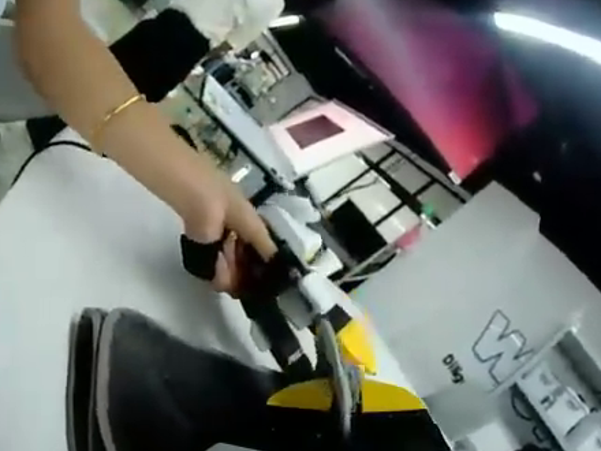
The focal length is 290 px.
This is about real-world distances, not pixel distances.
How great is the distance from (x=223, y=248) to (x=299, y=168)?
1.333 ft

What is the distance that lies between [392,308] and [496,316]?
1100mm

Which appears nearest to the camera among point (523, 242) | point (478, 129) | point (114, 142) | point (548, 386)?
point (114, 142)

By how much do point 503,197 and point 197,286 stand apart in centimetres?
350.0

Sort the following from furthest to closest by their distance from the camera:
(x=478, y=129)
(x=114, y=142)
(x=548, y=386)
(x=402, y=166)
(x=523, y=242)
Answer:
(x=402, y=166) → (x=523, y=242) → (x=548, y=386) → (x=478, y=129) → (x=114, y=142)

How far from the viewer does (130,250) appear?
0.793ft

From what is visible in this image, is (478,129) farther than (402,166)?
No

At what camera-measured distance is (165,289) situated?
0.25 m

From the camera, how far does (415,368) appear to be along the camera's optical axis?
2.32m

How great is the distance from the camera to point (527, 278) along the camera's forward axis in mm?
2155

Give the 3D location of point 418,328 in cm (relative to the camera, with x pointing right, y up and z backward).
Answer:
(115.7, -102.3, -253.3)

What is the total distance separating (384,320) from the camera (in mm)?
2784

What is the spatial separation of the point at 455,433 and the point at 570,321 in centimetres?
155.6

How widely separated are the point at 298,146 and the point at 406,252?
108.41 inches

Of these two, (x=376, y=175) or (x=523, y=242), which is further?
(x=376, y=175)

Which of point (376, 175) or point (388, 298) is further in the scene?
point (376, 175)

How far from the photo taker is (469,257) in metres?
2.65

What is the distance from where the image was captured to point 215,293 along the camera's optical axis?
32.6 cm

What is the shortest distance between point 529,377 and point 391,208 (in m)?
3.01

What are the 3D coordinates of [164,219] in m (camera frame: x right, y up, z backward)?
(-0.174, 0.010, -0.337)

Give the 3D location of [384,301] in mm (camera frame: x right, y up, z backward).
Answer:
(893, -813, -2899)

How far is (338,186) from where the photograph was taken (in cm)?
473.8

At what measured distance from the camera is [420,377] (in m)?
2.24
